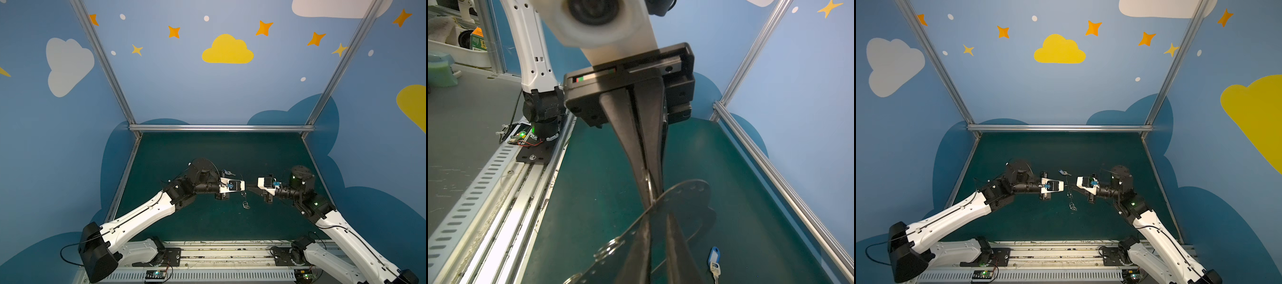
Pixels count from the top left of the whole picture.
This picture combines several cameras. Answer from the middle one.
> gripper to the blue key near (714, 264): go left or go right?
right
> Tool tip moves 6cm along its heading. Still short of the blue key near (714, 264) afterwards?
Yes
